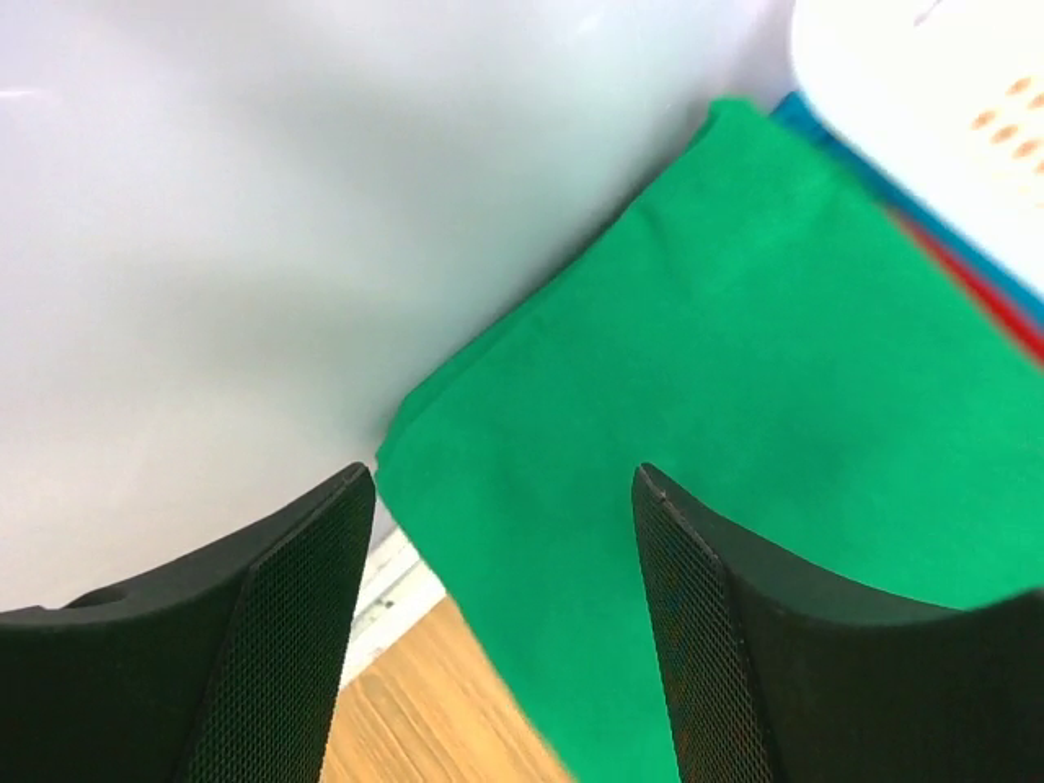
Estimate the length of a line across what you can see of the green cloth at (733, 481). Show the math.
Actual size ≈ 20.5 cm
Endpoints: (512, 691), (947, 279)
Size in the image = sqrt((947 - 512)^2 + (691 - 279)^2) = 599 px
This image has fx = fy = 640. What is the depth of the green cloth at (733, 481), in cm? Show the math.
Depth = focal length * actual size / size in the image = 640 * 20.5 / 599 = 21.9 cm
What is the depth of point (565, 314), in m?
0.236
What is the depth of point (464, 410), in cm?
24.6
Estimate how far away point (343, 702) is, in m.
0.338
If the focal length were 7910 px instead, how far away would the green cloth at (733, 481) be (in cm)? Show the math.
Depth = focal length * actual size / size in the image = 7910 * 20.5 / 599 = 270.7 cm
